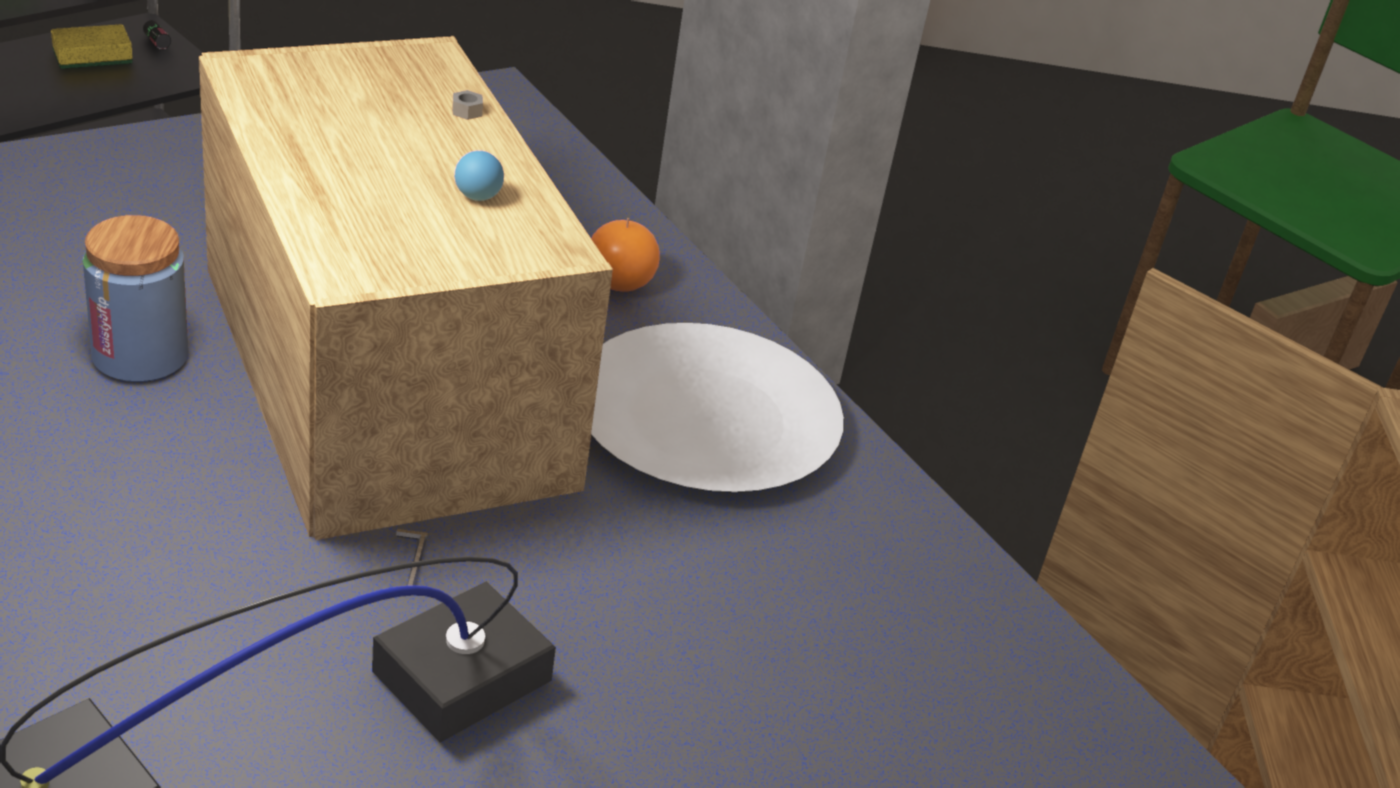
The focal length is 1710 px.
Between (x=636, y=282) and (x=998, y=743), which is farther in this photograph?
(x=636, y=282)

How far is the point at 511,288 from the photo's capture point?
1.290 meters

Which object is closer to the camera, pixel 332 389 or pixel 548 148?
pixel 332 389

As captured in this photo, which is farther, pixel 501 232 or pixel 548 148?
pixel 548 148

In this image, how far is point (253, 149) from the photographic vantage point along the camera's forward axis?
1.387 metres

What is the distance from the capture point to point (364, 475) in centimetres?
134.2

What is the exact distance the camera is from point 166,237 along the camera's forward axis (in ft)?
4.742

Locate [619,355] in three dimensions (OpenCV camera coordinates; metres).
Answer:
(-0.075, -0.036, 1.592)

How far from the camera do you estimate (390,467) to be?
53.09 inches

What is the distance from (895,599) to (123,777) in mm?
635

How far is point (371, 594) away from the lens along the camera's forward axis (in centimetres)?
108.0

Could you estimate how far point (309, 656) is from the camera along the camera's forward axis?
1.264 metres

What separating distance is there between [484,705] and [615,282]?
1.838 feet

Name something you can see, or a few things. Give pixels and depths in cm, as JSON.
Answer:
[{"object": "jar", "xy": [135, 298], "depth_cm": 142.8}, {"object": "nut", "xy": [467, 105], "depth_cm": 146.7}]

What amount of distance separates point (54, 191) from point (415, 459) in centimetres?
60.2

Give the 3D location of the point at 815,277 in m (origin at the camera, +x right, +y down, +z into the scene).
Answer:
(0.195, -0.197, 2.891)

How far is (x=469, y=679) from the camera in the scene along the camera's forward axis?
121.5 centimetres

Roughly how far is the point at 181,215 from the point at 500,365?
1.772 ft
